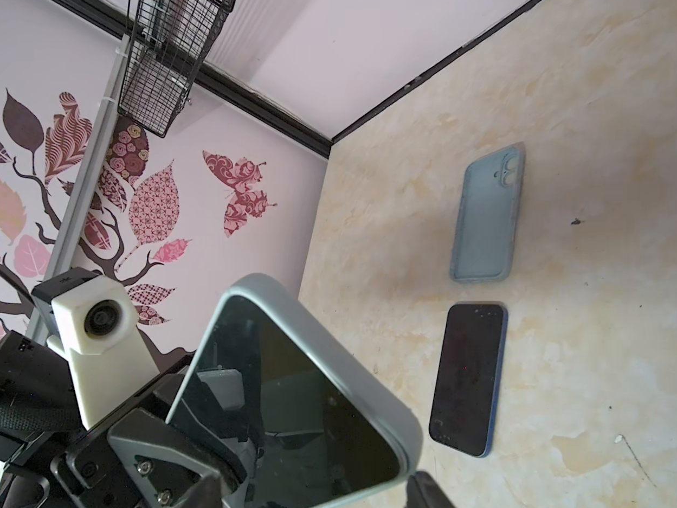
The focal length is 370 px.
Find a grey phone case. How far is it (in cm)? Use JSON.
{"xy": [348, 375], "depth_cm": 9.9}
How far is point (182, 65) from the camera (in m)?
0.734
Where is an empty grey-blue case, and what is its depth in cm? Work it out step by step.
Pixel: (485, 217)
Endpoints: (478, 282), (498, 150)
Size in pixels = √((498 − 478)² + (282 − 150)²) = 134 px
Physical size ≈ 15.6 cm
Distance = focal length × physical size / size in pixels = 370 × 15.6 / 134 = 43.1 cm
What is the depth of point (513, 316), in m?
0.374
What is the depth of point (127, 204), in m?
0.700
